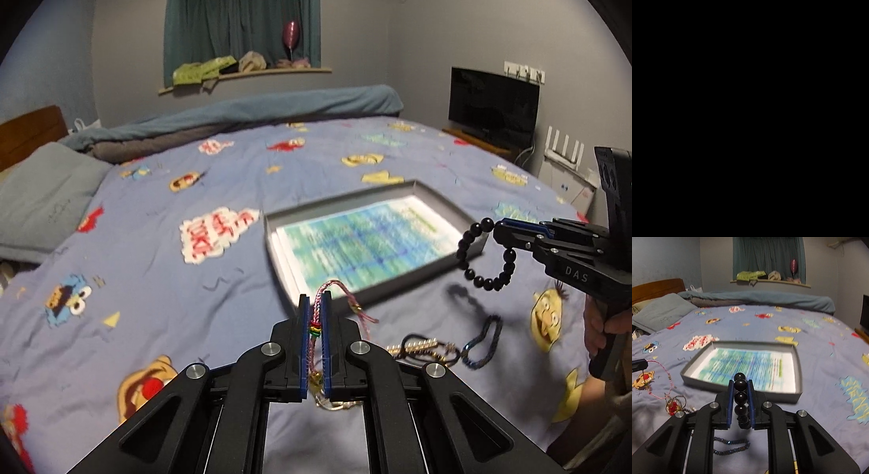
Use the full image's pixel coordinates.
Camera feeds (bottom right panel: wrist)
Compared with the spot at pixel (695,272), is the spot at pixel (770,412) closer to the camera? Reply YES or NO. YES.
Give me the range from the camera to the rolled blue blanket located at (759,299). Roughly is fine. Approximately 105 cm.
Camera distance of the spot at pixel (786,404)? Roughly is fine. Approximately 20 cm.
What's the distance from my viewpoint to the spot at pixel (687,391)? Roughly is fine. Approximately 24 cm.
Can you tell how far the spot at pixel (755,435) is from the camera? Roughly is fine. Approximately 16 cm.
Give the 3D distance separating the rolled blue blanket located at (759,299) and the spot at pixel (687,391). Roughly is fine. Approximately 108 cm.
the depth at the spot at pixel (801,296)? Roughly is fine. Approximately 98 cm.
